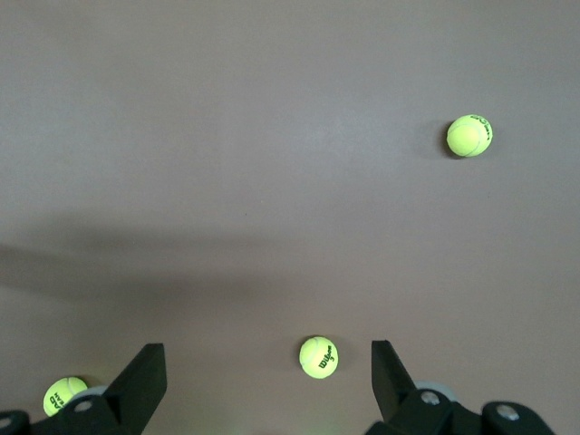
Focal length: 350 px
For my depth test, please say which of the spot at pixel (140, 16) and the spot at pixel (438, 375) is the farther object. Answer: spot at pixel (438, 375)
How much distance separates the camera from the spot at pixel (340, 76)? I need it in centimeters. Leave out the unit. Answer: 59.2
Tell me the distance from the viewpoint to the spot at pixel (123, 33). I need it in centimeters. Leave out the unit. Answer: 58.1
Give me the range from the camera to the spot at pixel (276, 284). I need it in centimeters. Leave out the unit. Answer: 64.0
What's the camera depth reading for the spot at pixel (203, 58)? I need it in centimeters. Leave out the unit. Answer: 58.7
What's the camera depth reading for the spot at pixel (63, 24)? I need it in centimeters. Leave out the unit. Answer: 57.9
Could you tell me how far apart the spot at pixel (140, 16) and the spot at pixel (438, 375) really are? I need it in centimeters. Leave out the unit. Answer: 83.4
